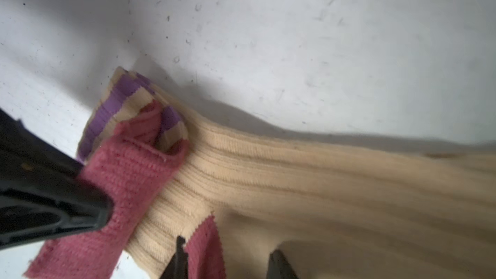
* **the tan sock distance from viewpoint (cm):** 8
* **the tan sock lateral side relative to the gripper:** right
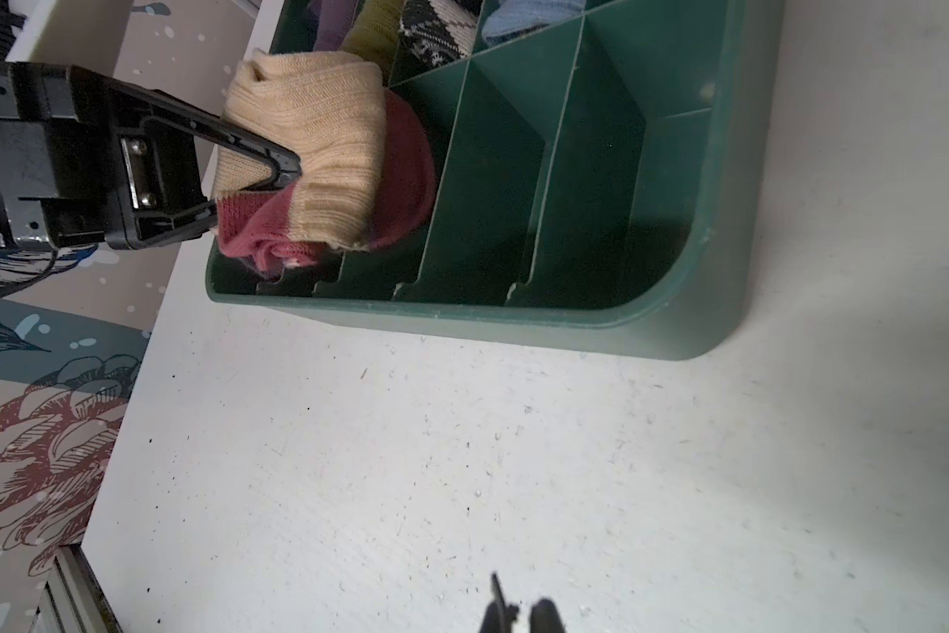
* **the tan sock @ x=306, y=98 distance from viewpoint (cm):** 22
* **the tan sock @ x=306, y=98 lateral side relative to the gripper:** left
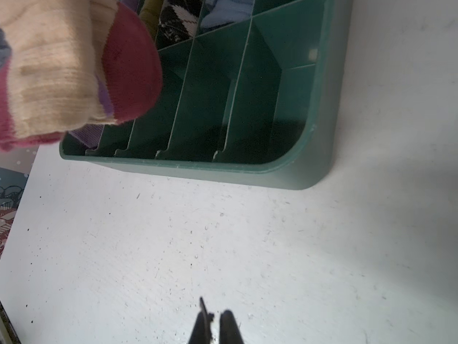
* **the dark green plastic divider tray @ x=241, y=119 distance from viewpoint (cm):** 19
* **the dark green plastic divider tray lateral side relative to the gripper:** right
